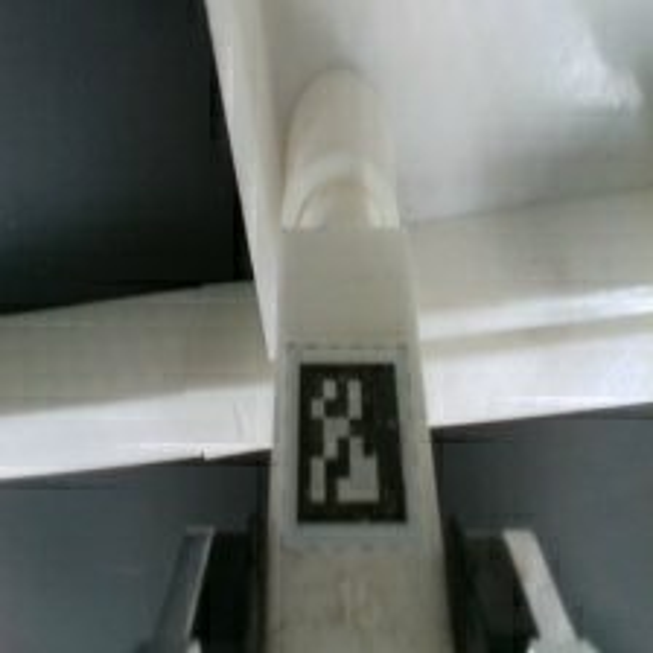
How much depth separates the spot at 33,228 from the spot at 62,479, in inches? Digits only.
2.6

What is the distance between the camera and the spot at 584,377, in inches? Digits only.
6.1

depth of the slab at 118,365
Use inches. Digits only.
6.5

What's the depth of the spot at 584,193 in this frame, in inches? Digits only.
6.3

How far does the camera sit from the spot at 459,278, in inches? Digits only.
5.9

Compute the depth of the spot at 196,281 in camera coordinates. Use inches. Digits only.
6.9

Measure the spot at 459,278 to the spot at 33,228, straight line. Use inches. Digits only.
5.9

